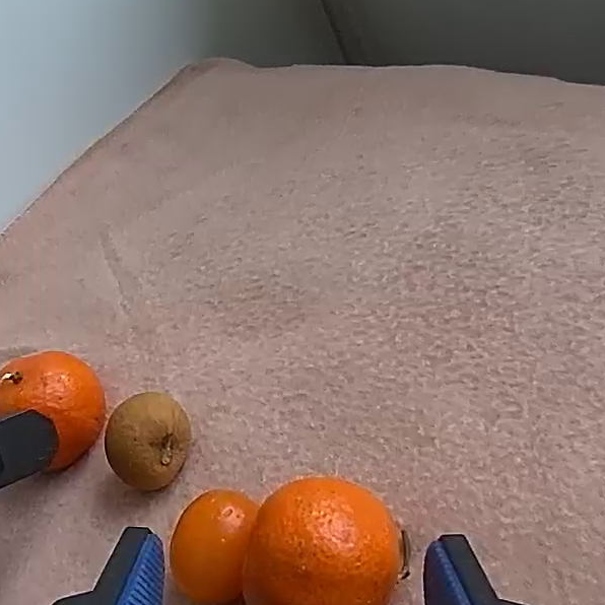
1.4 cm of clearance, enough for the small brown fruit? no
Depth to the small brown fruit, please. No need to be exact. 17 cm
